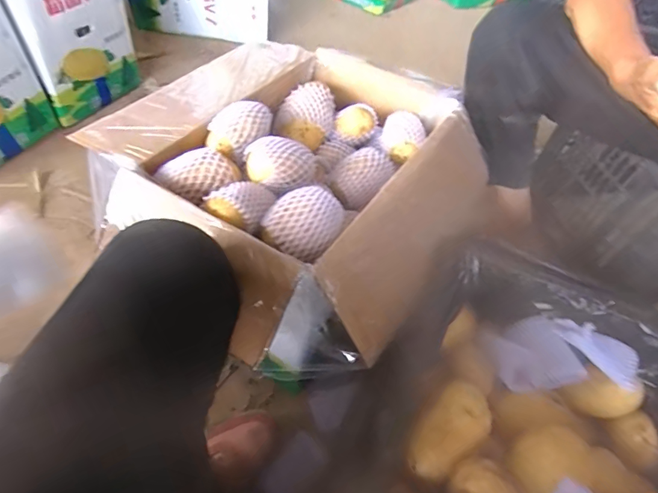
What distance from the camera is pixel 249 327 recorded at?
18.45 inches

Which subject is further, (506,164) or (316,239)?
(506,164)

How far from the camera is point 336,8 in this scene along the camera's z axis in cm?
170.6

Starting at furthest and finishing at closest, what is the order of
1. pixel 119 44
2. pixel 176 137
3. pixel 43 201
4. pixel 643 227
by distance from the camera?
pixel 119 44 > pixel 43 201 > pixel 643 227 > pixel 176 137

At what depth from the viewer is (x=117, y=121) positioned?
0.620m

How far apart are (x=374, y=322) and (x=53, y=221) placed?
0.781 meters

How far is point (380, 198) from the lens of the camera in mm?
550

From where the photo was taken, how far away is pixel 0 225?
0.608 m

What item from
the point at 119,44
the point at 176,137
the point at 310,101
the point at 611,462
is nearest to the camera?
the point at 611,462

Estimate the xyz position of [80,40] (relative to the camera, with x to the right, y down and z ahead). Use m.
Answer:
(-0.622, -0.516, 1.006)

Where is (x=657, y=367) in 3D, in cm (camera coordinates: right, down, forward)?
(41.7, 15.5, 57.0)

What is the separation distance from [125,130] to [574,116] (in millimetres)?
903

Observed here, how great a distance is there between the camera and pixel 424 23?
182.1 cm

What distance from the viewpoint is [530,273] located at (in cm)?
57.1

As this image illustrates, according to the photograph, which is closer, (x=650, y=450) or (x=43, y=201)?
(x=650, y=450)

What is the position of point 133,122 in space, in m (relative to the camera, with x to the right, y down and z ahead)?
(-0.298, -0.188, 0.617)

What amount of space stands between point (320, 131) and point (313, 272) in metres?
0.351

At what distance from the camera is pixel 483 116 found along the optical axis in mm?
750

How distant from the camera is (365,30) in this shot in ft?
5.786

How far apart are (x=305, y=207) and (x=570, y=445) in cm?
37.7

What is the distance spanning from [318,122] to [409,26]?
137.8cm

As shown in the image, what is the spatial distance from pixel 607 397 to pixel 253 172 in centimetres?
52.9

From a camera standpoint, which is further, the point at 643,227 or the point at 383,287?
the point at 643,227
